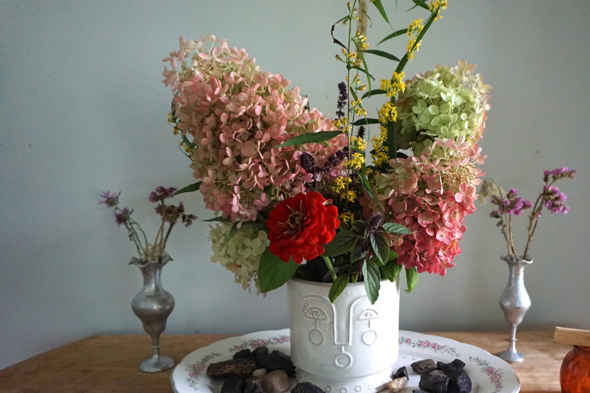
is the silver metal bud vase at <153, 309> further away than 300 mm from cam
True or false? -> True
Tell me the distance from the viewpoint to the white ceramic vase at <344, 336>. Answer in millimetres. Leave out the unit. -> 569
State how much farther from the camera point <4, 299> is than point <299, 319>. Answer in millimetres. Leave out the unit. -> 234
Distance of point <552, 125> from camera < 500 mm? True or false? -> False
At what distance from the camera does point <490, 59> appear in millimetres? Leave out the unit. -> 773
